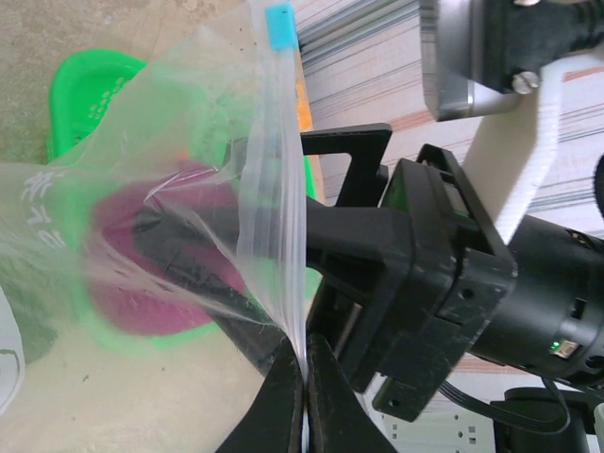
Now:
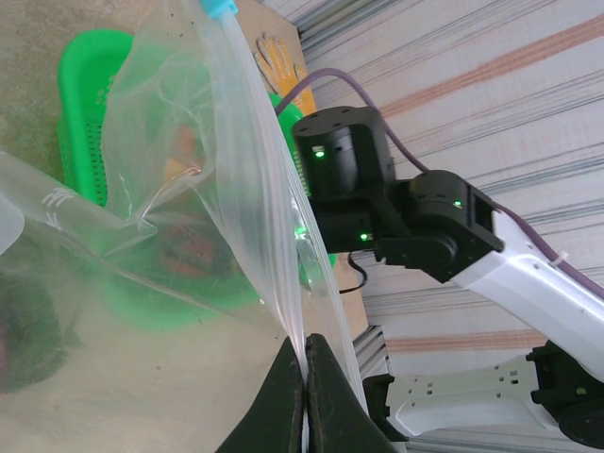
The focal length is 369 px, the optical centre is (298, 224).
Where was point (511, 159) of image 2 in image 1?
hidden
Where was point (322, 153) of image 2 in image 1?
moved
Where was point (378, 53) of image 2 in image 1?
[377, 72]
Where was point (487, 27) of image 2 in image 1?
hidden
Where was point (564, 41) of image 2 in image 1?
hidden
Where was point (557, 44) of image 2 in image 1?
hidden
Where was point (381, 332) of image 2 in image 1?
hidden
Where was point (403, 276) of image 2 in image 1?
hidden
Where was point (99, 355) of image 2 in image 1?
[76, 371]
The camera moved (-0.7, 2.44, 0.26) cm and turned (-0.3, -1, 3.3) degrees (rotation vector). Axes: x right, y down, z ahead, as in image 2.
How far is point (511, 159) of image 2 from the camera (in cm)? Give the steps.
In image 1: hidden, so can't triangulate
Depth ≈ 70.1 cm
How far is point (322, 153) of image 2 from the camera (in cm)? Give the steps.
In image 1: it moved, so can't triangulate
Depth ≈ 28.0 cm
